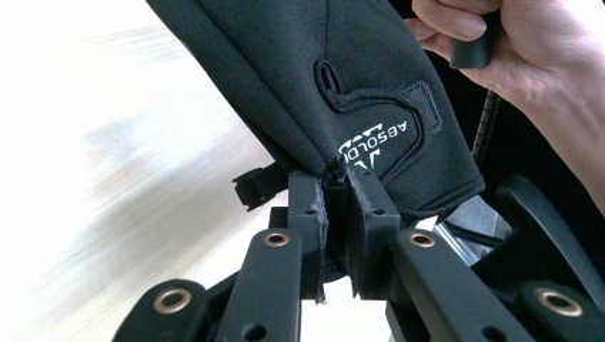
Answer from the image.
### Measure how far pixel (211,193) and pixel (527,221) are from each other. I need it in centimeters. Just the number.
37.2

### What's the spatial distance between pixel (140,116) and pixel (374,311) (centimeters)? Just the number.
23.1

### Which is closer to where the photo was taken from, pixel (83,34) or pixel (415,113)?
pixel (415,113)

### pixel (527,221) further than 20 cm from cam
Yes

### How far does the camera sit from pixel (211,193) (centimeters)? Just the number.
22.0

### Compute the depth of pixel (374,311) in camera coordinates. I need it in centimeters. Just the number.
24.8

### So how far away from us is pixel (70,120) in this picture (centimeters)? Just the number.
19.1

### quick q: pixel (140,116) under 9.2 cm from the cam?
No

